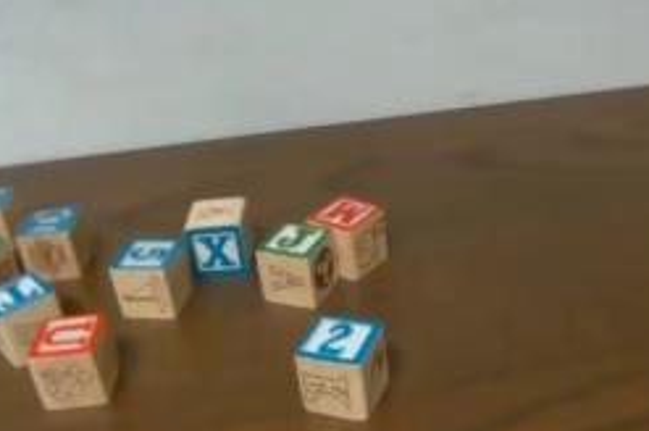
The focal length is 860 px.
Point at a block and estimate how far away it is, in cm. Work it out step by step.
Position in the image: (340, 350)
Opposite edges: (341, 316), (341, 416)
Size in pixels = 416 - 316 = 100 px
Real size ~ 4.1 cm
Distance from the camera = focal length * real size / size in pixels = 860 * 4.1 / 100 = 35.3 cm
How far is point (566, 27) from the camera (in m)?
0.59
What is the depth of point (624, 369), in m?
0.36
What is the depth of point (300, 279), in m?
0.42
